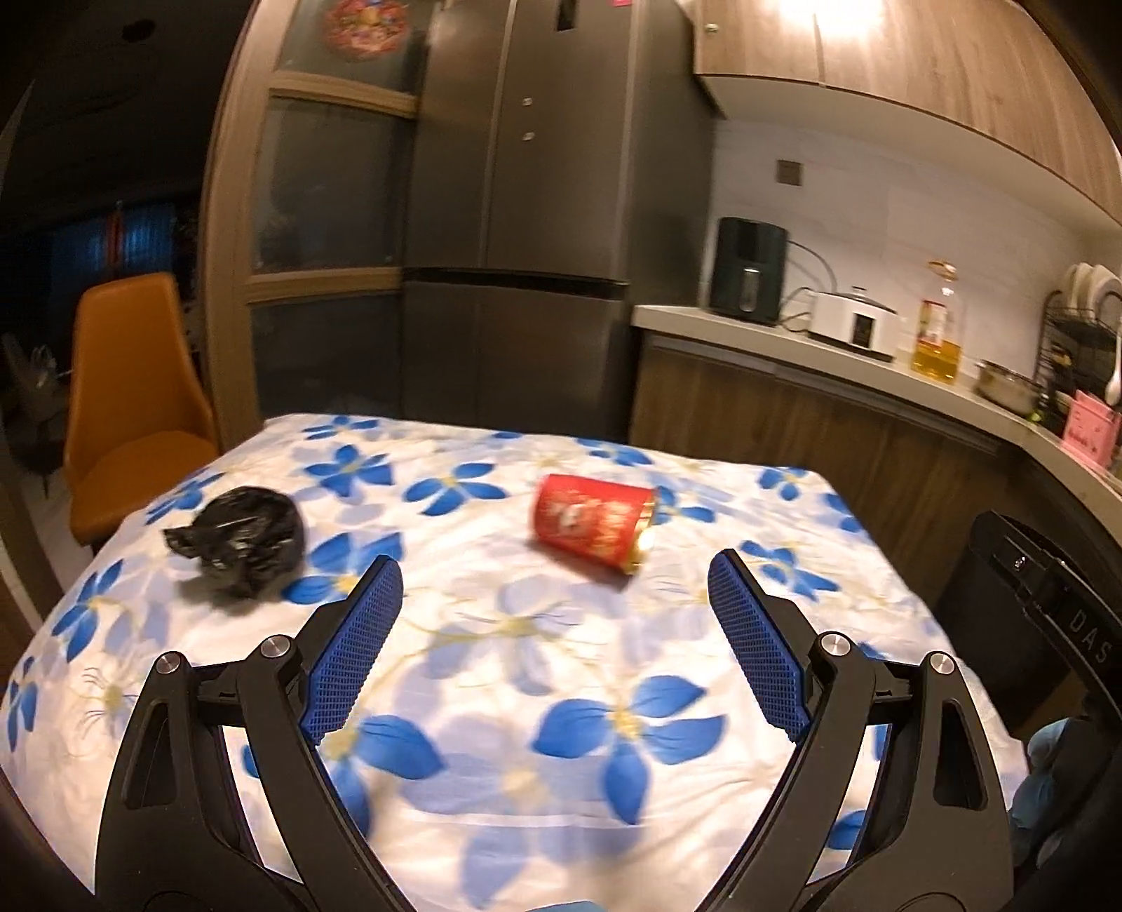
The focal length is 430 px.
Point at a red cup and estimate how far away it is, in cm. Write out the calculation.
Location: (597, 523)
Edges: (534, 501), (642, 533)
Size in the image = √((642 − 534)² + (533 − 501)²) = 113 px
Physical size ≈ 8.1 cm
Distance = focal length × physical size ÷ size in the image = 430 × 8.1 ÷ 113 = 30.8 cm
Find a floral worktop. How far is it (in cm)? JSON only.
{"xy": [491, 702], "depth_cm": 19.2}
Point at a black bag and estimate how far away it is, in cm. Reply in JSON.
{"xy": [242, 551], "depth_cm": 19.1}
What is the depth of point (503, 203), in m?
0.90
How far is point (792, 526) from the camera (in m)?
0.41
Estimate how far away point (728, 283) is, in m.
1.06
